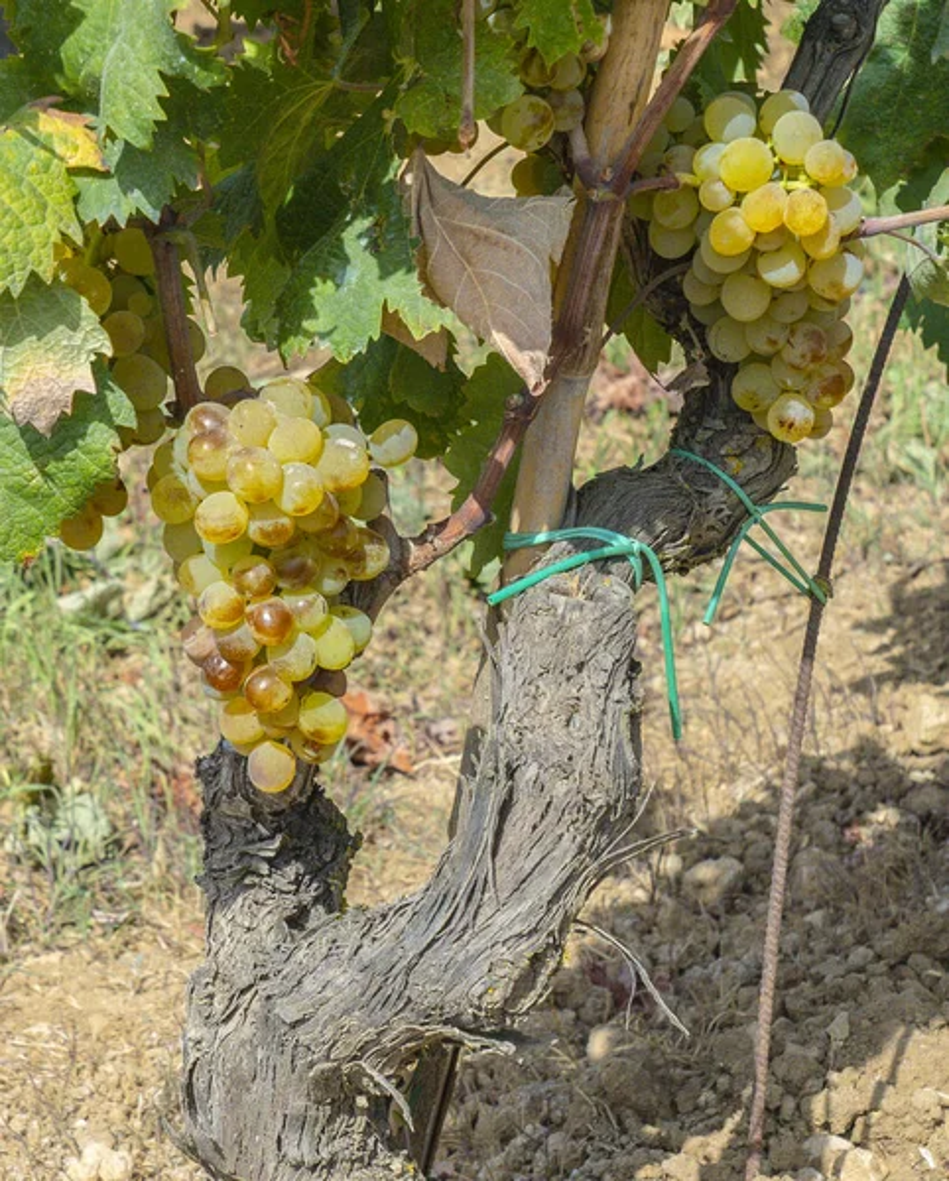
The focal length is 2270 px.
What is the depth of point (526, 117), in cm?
81.7
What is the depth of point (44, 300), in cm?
78.0
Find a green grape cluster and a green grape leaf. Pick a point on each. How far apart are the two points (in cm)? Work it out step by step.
Green grape cluster: at (274, 559), depth ≈ 82.0 cm
Green grape leaf: at (355, 250), depth ≈ 80.4 cm
Gap in the image plane ≈ 11.3 cm
Depth gap = 82.0 − 80.4 = 1.6 cm
Distance = √(gap in the image plane² + depth gap²) = √(11.3² + 1.6²) = 11.4 cm
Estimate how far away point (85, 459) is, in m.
0.795
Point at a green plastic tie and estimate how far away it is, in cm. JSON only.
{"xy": [595, 556], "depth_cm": 88.7}
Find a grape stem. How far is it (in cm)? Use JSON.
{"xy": [174, 311], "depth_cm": 83.6}
